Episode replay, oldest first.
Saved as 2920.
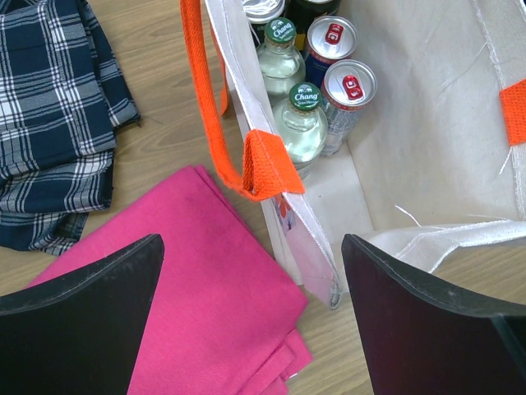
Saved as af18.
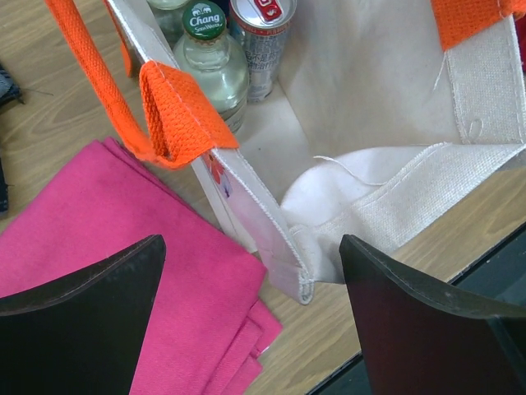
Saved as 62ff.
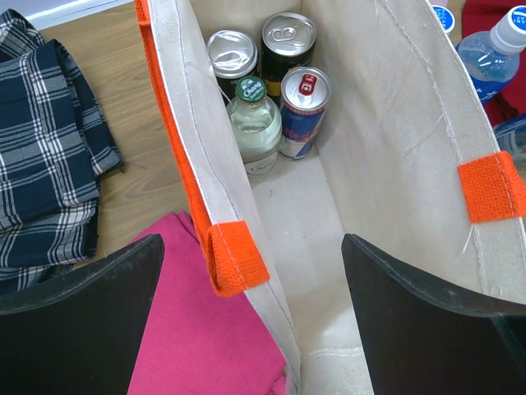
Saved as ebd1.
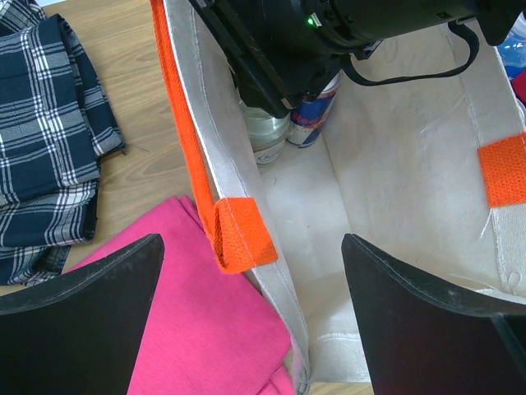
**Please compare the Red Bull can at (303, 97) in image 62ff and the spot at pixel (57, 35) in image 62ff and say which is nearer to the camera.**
Red Bull can at (303, 97) in image 62ff

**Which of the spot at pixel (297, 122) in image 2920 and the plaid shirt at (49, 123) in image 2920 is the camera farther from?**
plaid shirt at (49, 123) in image 2920

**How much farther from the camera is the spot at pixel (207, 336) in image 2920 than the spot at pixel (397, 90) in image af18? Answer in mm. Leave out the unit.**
151

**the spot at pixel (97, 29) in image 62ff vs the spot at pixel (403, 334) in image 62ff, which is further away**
spot at pixel (97, 29) in image 62ff

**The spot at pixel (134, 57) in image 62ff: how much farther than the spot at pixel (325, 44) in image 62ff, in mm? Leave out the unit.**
150

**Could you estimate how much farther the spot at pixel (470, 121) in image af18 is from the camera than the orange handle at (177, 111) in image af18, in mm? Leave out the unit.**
43

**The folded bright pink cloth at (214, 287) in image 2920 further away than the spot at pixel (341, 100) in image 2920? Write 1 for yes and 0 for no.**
1

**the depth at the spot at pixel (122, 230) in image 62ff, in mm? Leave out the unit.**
418

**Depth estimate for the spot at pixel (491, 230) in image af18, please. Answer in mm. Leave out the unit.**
387

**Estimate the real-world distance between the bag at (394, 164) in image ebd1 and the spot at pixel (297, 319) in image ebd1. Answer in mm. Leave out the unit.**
187

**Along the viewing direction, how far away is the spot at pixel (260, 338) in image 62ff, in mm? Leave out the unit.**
370

